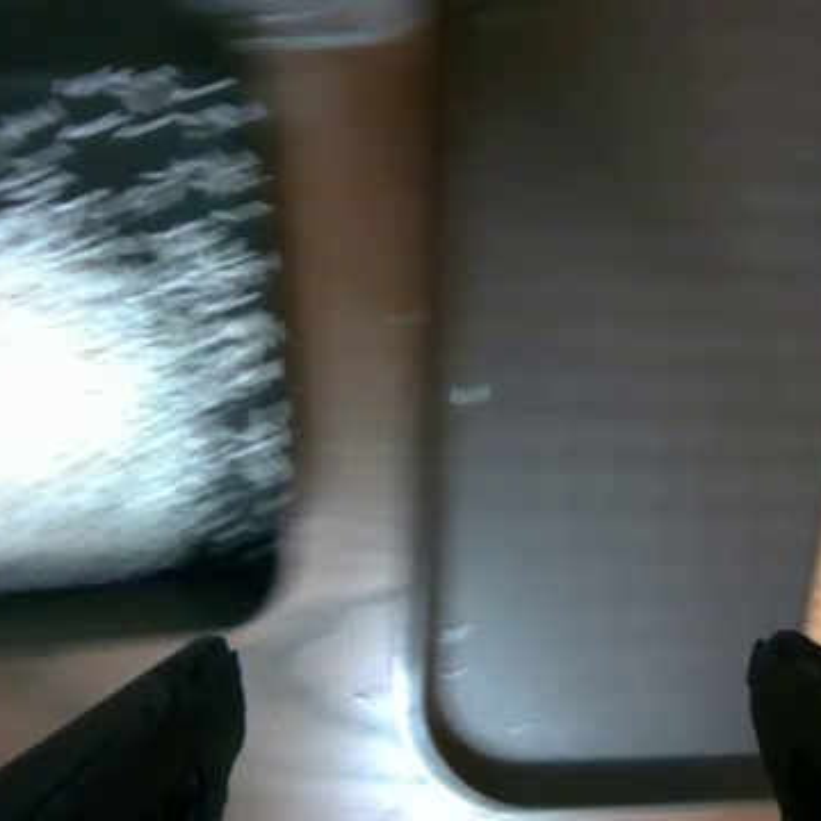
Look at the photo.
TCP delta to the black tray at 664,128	right 6.1 centimeters / up 4.7 centimeters / forward 20.7 centimeters
